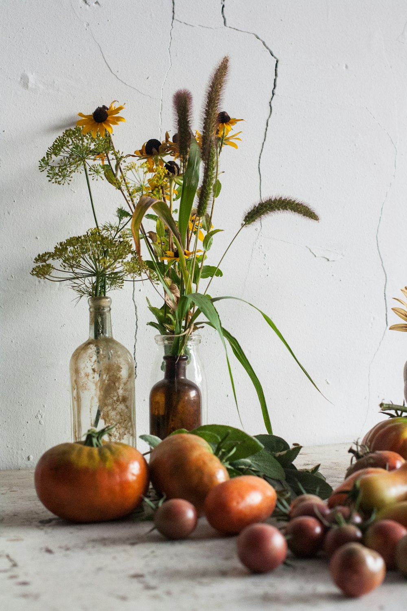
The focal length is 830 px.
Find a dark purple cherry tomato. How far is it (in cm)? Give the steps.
Pixel: (357, 569)
Opposite edges: (331, 560), (384, 578)
Size in pixels = √((384 - 331)² + (578 - 560)²) = 56 px
Physical size ≈ 3.5 cm
Depth = focal length × physical size / size in pixels = 830 × 3.5 / 56 = 51.9 cm
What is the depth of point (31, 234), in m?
0.862
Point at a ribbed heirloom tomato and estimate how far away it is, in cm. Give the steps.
Pixel: (91, 479)
Opposite edges: (35, 482), (147, 475)
Size in pixels = √((147 - 35)² + (482 - 475)²) = 112 px
Physical size ≈ 8.3 cm
Depth = focal length × physical size / size in pixels = 830 × 8.3 / 112 = 61.5 cm
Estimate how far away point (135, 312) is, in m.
0.896
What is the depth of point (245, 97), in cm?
95.2
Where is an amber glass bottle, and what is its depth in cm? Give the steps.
Pixel: (174, 400)
Opposite edges: (169, 434), (179, 355)
Size in pixels = √((179 - 169)² + (434 - 355)²) = 80 px
Physical size ≈ 7.2 cm
Depth = focal length × physical size / size in pixels = 830 × 7.2 / 80 = 74.7 cm
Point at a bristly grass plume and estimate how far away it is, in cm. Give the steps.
Pixel: (210, 133)
Opposite edges: (201, 217), (224, 56)
Size in pixels = √((224 - 201)² + (217 - 56)²) = 163 px
Physical size ≈ 15.0 cm
Depth = focal length × physical size / size in pixels = 830 × 15.0 / 163 = 76.4 cm
